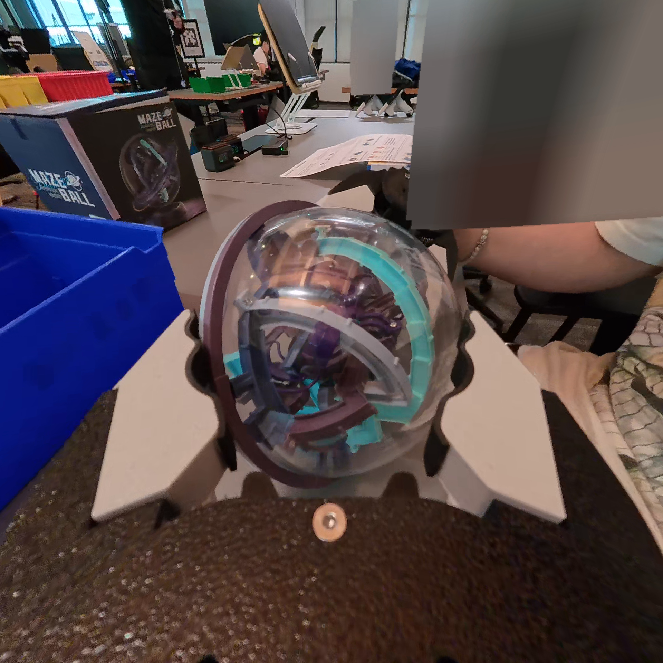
**What's the distance from my viewpoint to the dark maze ball box at pixel [107, 161]?**
Roughly 36.9 cm.

**Please estimate how far the grey tabletop at pixel [251, 179] lies from the instruction sheet at pixel [351, 154].**
About 25.4 cm, straight-line.

**What distance is the blue bin at pixel [71, 323] from the camera at?**
Close to 19.5 cm.

**Tell me the distance between the blue bin at pixel [71, 323] and the point at [35, 251].**
approx 21.1 cm

**What's the distance from my viewpoint to the instruction sheet at pixel [351, 154]?**
Approximately 68.4 cm.

**Estimate the true distance between the point at [49, 403] and the dark maze ball box at pixel [107, 161].**
Looks like 34.0 cm.

**I'd like the distance from the camera to the grey tabletop at pixel [251, 179].**
The camera is 67.9 cm from the grey tabletop at pixel [251, 179].

**Length of the straight line joining the point at [218, 68] and the point at [644, 314]?**
Estimated: 603.3 cm.

